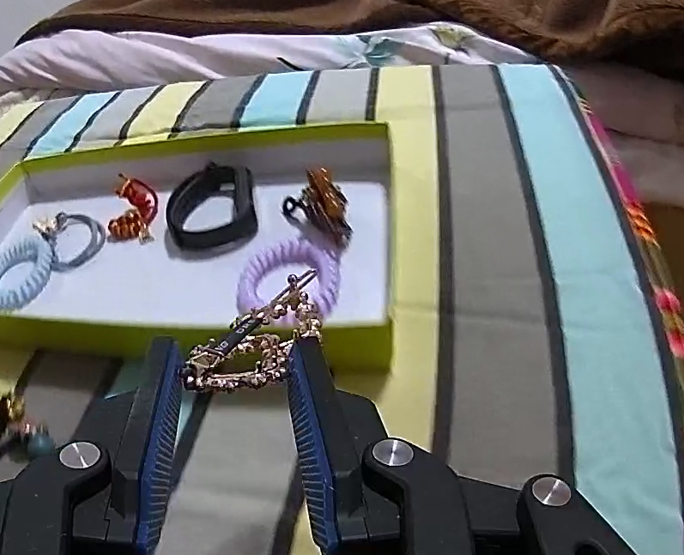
From the camera's viewpoint, the farther of the striped cloth at (517, 331) and the spot at (185, 544) is the striped cloth at (517, 331).
Looking at the spot at (280, 525) and the spot at (355, 301), the one further back is the spot at (355, 301).
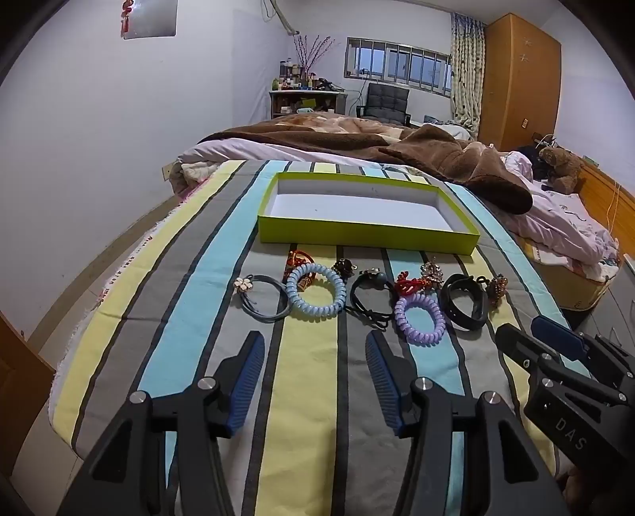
From the camera's viewpoint, the farther of the spot at (435, 191) and the red ornament at (299, 262) is the spot at (435, 191).
Looking at the spot at (218, 92) and the blue coil at (316, 292), the one further back is the spot at (218, 92).
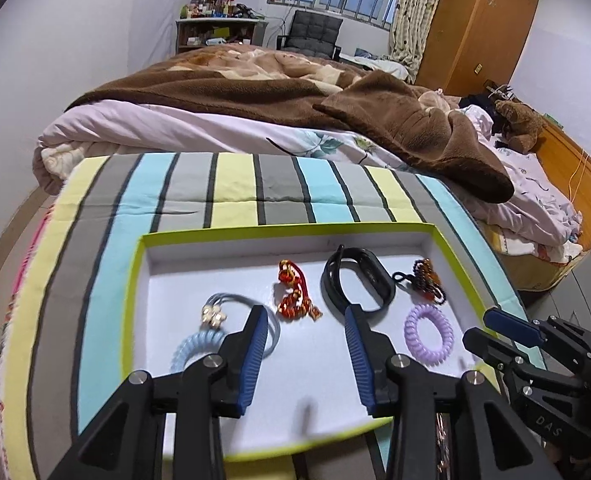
From the camera's viewpoint, the farther of the shallow green-rimmed tray at (136, 293) and the red knotted charm at (294, 295) is the red knotted charm.
Looking at the black wristband at (357, 282) and the spot at (411, 96), the one further back is the spot at (411, 96).
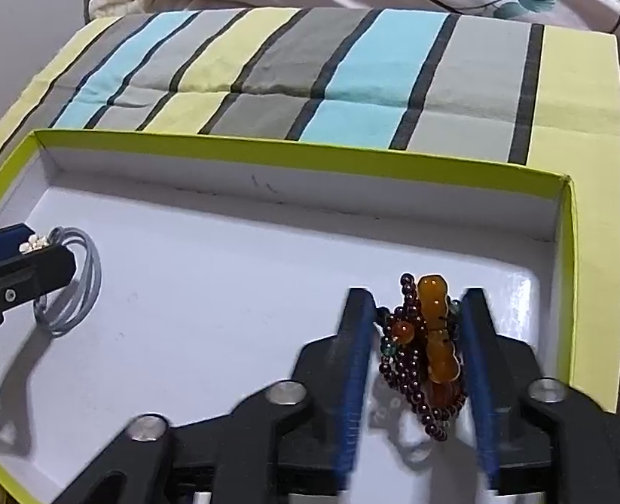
From the camera's viewpoint, the farther of the big amber beads at (438, 331) and the spot at (134, 96) is the spot at (134, 96).
Looking at the spot at (447, 313) and the spot at (263, 293), the one further back is the spot at (263, 293).
